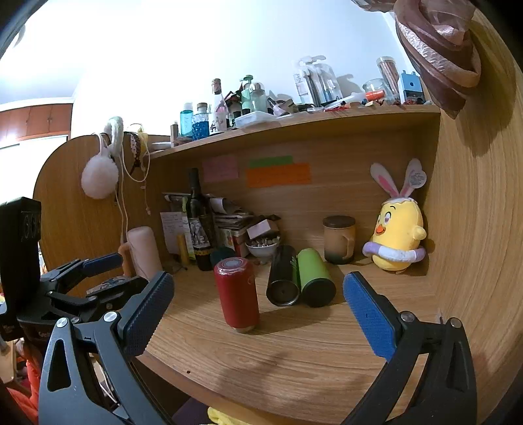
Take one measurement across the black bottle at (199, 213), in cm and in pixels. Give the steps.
Actual span ≈ 29.0 cm
Opposite edges: (191, 168), (209, 270)
Span in the image = √((209 − 191)² + (270 − 168)²) = 104 px
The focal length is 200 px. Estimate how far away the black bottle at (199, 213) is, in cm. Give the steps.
Distance = focal length × actual span / span in the image = 200 × 29.0 / 104 = 55.8 cm
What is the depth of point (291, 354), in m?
0.242
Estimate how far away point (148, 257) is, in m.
0.482
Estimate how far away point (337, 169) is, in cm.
52.4
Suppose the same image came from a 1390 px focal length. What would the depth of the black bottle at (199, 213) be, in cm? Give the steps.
Distance = focal length × actual span / span in the image = 1390 × 29.0 / 104 = 387.6 cm
